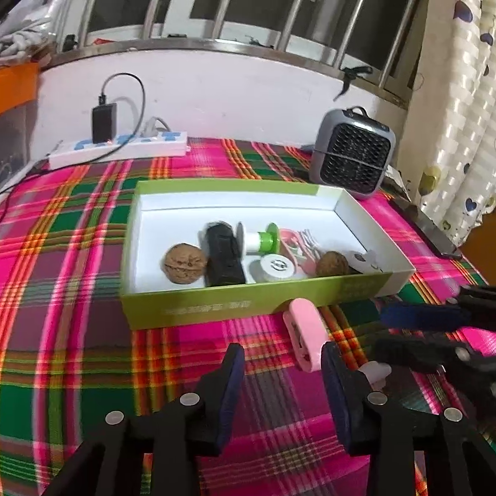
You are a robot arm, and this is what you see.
Before I pick it up, is the pink clip wider than 4 cm? (yes/no)
no
Okay, and how long is the pink clip?
4.9 cm
Say the depth of the pink clip.
15.7 cm
Tell me the distance between the camera and the green box.
16.5 cm
